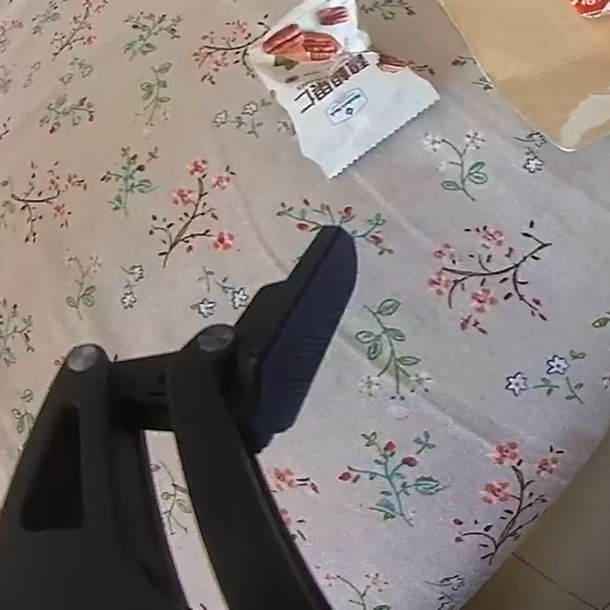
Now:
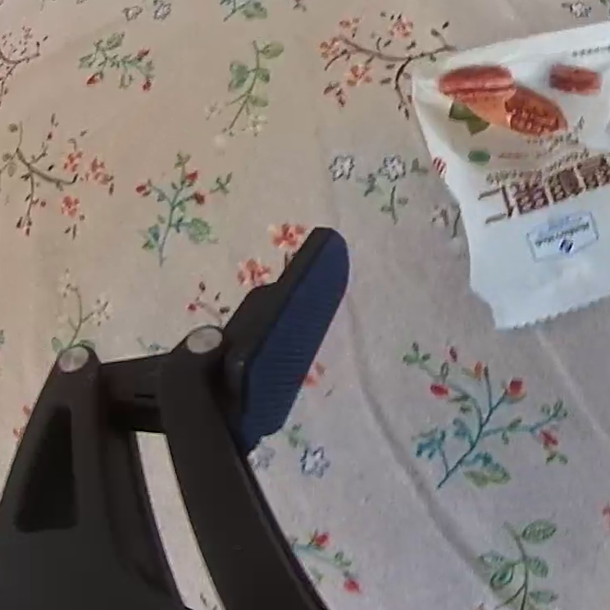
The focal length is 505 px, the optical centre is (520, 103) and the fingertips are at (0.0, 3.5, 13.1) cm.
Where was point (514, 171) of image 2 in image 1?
[311, 79]
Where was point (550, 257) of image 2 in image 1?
[343, 121]
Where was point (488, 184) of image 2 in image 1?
[298, 91]
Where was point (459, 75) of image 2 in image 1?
[272, 38]
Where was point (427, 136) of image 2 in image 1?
[264, 81]
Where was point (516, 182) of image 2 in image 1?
[313, 84]
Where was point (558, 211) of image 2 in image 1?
[339, 91]
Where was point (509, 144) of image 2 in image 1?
[310, 68]
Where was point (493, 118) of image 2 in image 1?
[299, 57]
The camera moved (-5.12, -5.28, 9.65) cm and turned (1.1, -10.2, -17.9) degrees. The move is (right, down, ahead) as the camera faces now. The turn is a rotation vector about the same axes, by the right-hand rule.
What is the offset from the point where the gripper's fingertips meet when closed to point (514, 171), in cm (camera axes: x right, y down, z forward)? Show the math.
In image 1: (311, 79)
Lens distortion: noticeable, but triangulation still works here
Without the rotation = (311, 79) rotated by (-1.1, 10.2, 17.9) degrees = (424, 43)
Parallax in y = 43 − 171 = -128 px
Pixels from centre = 43 − 103 = -60 px
Depth = (focal length × move down − pixels from centre × move ahead) ÷ parallax = (505 × (-5.28) − (-60) × 9.65) ÷ (-128) = (-2666.4 − (-579)) ÷ (-128) = -2087.4 ÷ (-128) = 16.3 cm
Right of the camera = (x − centre x) × depth ÷ focal length = (514 − 520) × 16.3 ÷ 505 = -0.2 cm
Down from the camera = (y − centre y) × depth ÷ focal length = (171 − 103) × 16.3 ÷ 505 = 2.2 cm
Offset = (right, down, depth) − fingertips = (-0.2, 2.2, 16.3) − (0.0, 3.5, 13.1) = (-0.2, -1.3, 3.2) cm
Between the fingers? no
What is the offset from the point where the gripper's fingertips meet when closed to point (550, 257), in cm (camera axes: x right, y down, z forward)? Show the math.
In image 1: (343, 121)
Lens distortion: small
Without the rotation = (343, 121) rotated by (-1.1, 10.2, 17.9) degrees = (439, 90)
Parallax in y = 90 − 257 = -167 px
Pixels from centre = 90 − 103 = -13 px
Depth = (focal length × move down − pixels from centre × move ahead) ÷ parallax = (505 × (-5.28) − (-13) × 9.65) ÷ (-167) = (-2666.4 − (-125.45)) ÷ (-167) = -2540.95 ÷ (-167) = 15.2 cm
Right of the camera ≈ 0.9 cm
Down from the camera ≈ 4.8 cm
Offset = (right, down, depth) − fingertips = (0.9, 4.8, 15.2) − (0.0, 3.5, 13.1) = (0.9, 1.3, 2.1) cm
Between the fingers? no
